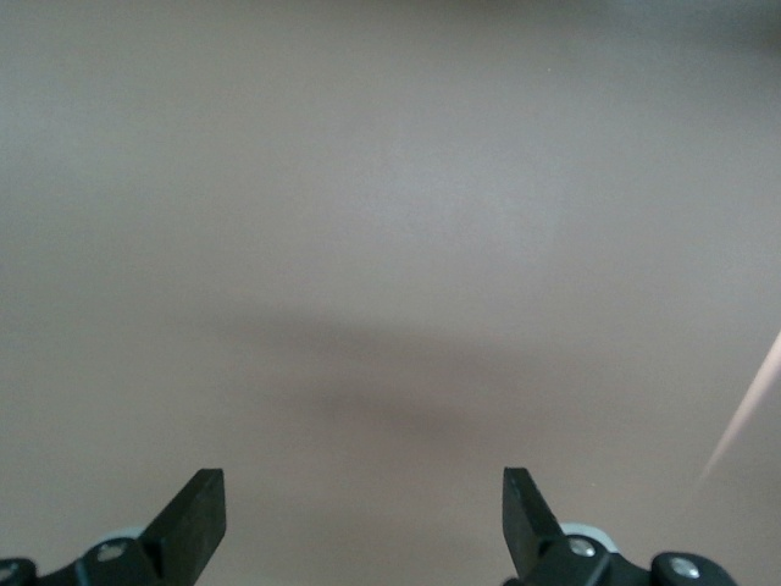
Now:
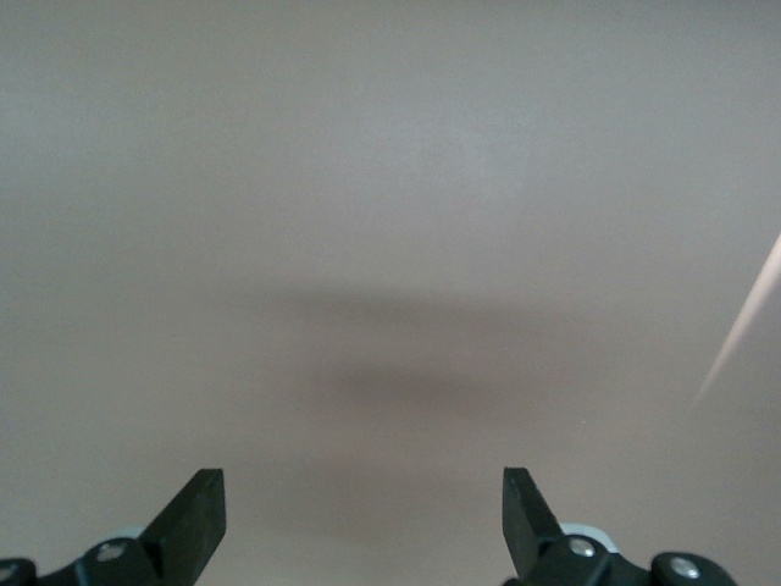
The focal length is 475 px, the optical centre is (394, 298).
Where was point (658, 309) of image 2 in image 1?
[672, 380]
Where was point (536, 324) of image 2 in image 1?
[554, 386]
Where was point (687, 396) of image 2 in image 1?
[697, 468]
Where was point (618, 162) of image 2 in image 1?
[641, 238]
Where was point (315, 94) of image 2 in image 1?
[359, 150]
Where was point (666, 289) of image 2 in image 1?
[681, 362]
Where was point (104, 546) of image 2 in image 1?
on the gripper
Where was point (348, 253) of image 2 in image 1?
[376, 303]
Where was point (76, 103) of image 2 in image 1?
[126, 138]
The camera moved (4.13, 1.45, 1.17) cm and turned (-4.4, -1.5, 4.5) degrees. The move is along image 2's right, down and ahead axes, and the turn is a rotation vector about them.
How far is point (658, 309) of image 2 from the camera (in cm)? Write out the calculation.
Same point in image 1: (672, 380)
Lens distortion: small
Corrected for the turn = (672, 380) rotated by (4.4, 1.5, -4.5) degrees = (691, 321)
Disparity in x = 691 − 658 = 33 px
Pixels from centre = 691 − 394 = 297 px
Depth = (focal length × move right − pixels from centre × move ahead) ÷ disparity = (475 × 4.13 − 297 × 1.17) ÷ 33 = (1961.75 − 347.49) ÷ 33 = 1614.26 ÷ 33 = 48.9 cm
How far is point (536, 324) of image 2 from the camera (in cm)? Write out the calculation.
Same point in image 1: (554, 386)
Lens distortion: small
Corrected for the turn = (554, 386) rotated by (4.4, 1.5, -4.5) degrees = (571, 336)
Disparity in x = 571 − 536 = 35 px
Pixels from centre = 571 − 394 = 177 px
Depth = (focal length × move right − pixels from centre × move ahead) ÷ disparity = (475 × 4.13 − 177 × 1.17) ÷ 35 = (1961.75 − 207.09) ÷ 35 = 1754.66 ÷ 35 = 50.1 cm
